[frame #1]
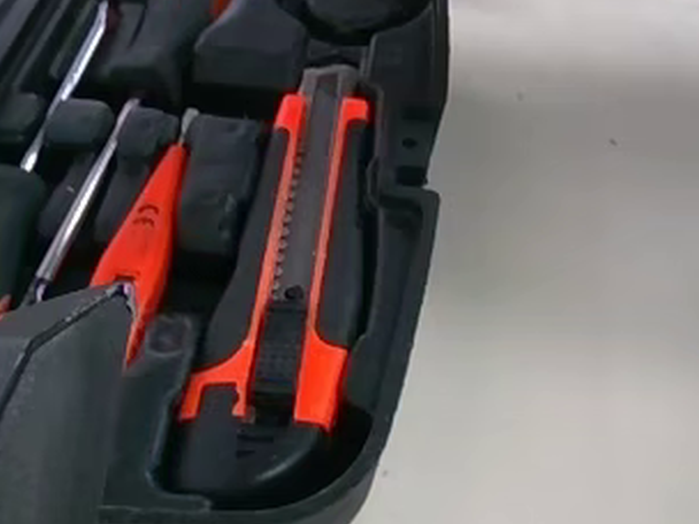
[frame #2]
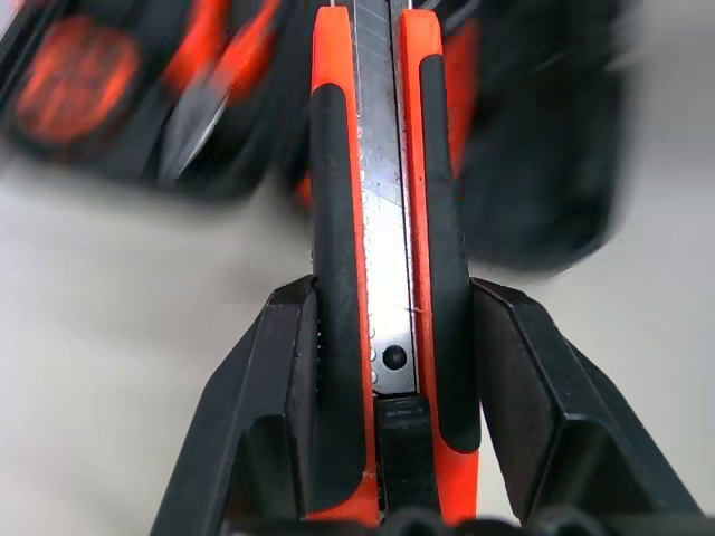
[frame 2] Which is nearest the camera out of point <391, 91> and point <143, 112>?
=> It's point <391, 91>.
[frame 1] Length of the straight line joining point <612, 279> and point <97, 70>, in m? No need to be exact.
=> It comes to 0.18m.
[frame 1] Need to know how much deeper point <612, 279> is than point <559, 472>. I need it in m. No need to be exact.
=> About 0.04m further away.
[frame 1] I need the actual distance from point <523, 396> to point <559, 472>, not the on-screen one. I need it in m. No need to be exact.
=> Around 0.02m, point to point.
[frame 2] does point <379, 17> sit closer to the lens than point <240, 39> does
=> Yep
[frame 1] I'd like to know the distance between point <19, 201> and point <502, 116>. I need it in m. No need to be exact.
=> ~0.16m
